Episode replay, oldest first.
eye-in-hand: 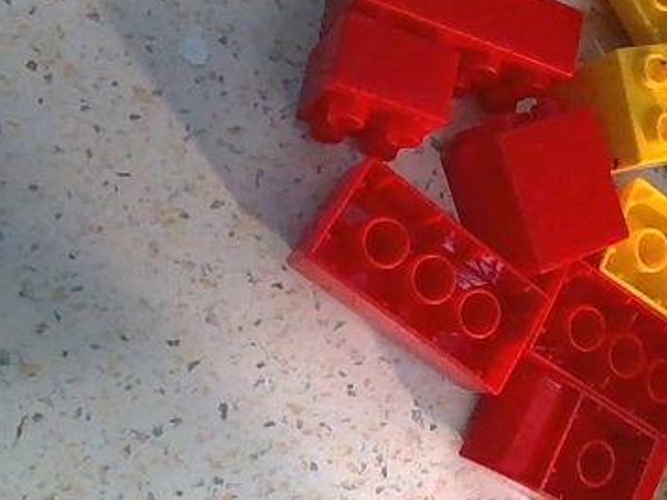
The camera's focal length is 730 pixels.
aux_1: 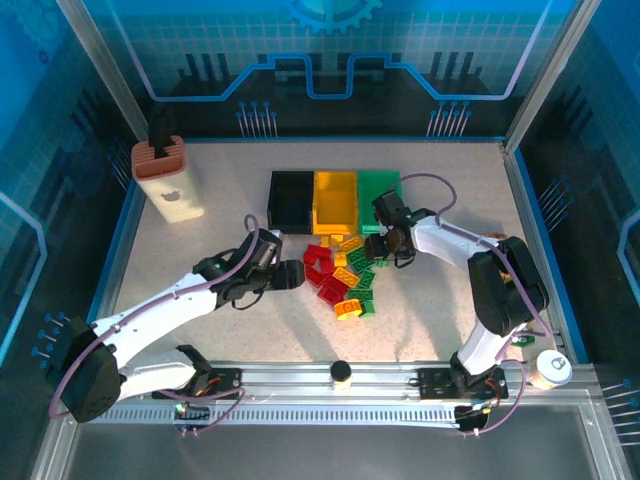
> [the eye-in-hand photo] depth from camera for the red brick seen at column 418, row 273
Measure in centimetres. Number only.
19.0
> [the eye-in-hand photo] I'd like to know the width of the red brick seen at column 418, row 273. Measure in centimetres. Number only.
3.3
